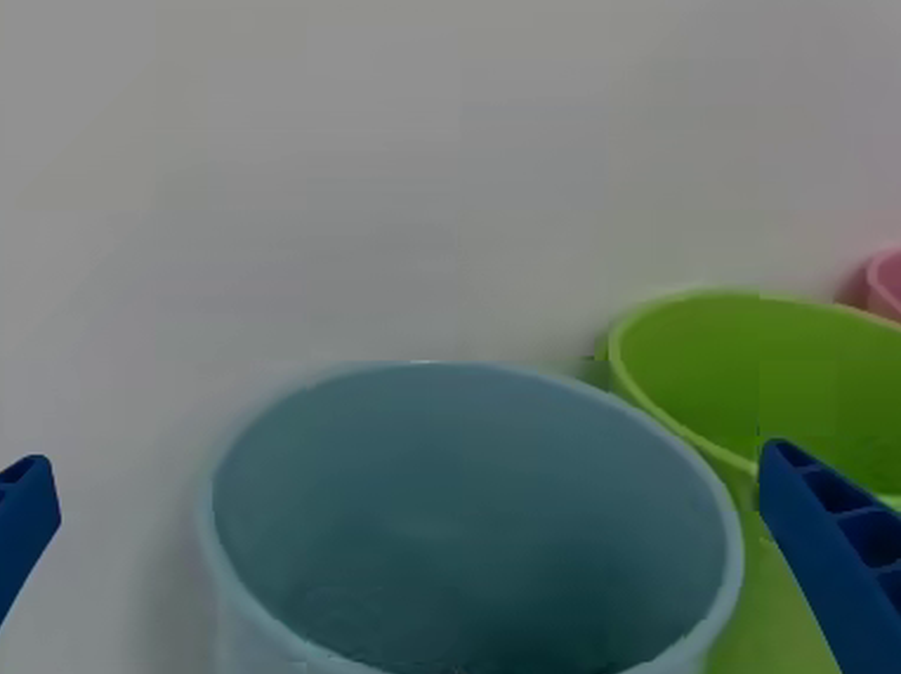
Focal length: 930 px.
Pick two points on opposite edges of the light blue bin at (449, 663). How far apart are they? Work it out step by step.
Real span ≈ 13.0 cm
Edge pixels: (220, 663), (701, 663)
Apparent span = 701 − 220 = 481 px
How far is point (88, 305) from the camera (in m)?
0.302
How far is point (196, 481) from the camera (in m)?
0.342
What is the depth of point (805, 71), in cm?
43.0
